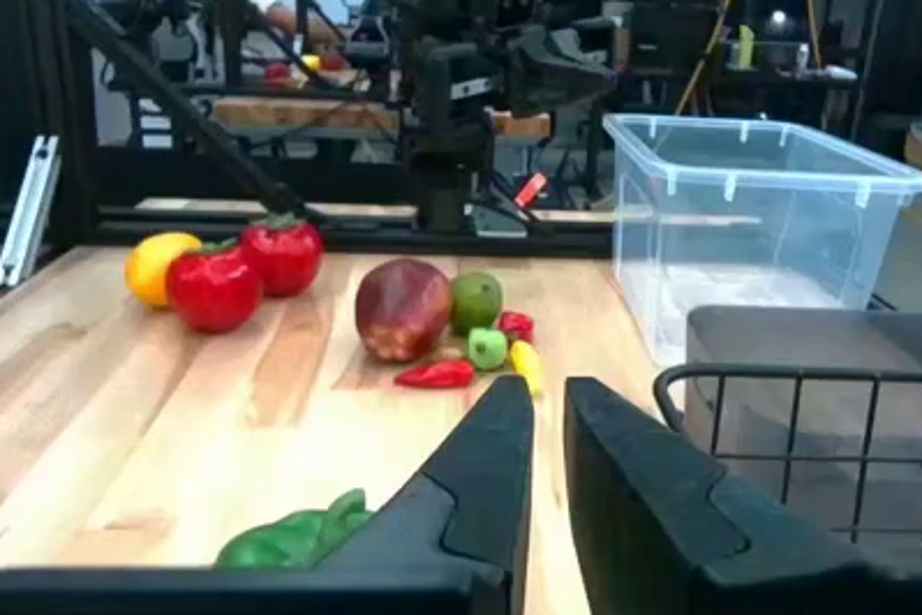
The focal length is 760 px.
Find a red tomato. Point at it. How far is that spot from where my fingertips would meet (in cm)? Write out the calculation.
Where the fingertips would meet: pixel (563, 416), depth ≈ 10.9 cm
Red tomato: pixel (280, 246), depth ≈ 61.2 cm
Forward = object depth - fingertip depth = 61.2 - 10.9 = 50.3 cm
Right of the fingertips ≈ -18.1 cm
Down from the fingertips ≈ -5.3 cm
Distance = √(forward² + right² + down²) = √(50.3² + (-18.1)² + (-5.3)²) = 53.7 cm
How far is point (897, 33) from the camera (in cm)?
458.4
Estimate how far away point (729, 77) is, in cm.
419.6
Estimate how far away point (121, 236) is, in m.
0.74
